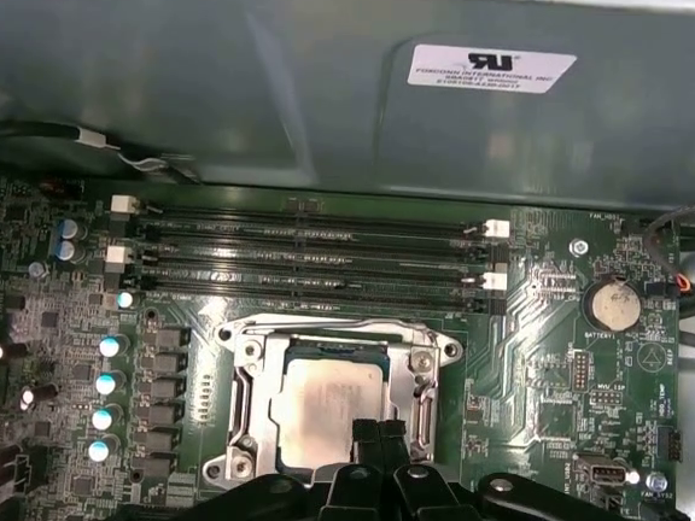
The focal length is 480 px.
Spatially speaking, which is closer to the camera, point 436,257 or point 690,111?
point 690,111

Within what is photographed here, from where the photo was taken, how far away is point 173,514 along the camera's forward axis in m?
0.193

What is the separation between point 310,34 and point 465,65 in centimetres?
3.1

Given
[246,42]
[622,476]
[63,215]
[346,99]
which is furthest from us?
[63,215]

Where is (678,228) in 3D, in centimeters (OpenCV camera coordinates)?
(14.1, -1.4, 20.1)

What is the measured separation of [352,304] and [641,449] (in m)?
0.133

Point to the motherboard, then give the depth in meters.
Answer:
(558, 326), 0.200 meters

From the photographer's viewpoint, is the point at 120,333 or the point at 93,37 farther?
the point at 120,333

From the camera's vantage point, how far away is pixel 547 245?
0.663 ft

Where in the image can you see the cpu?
[328, 405]

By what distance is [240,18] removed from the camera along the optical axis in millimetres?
81

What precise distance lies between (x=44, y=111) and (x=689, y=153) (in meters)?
0.185

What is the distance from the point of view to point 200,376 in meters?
0.198

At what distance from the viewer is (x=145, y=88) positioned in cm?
11.8

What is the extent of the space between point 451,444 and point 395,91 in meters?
0.148

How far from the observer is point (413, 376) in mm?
191

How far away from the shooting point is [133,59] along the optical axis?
4.00 inches

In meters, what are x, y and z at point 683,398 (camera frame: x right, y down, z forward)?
(0.150, 0.062, 0.211)

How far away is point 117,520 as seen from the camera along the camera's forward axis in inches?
7.44
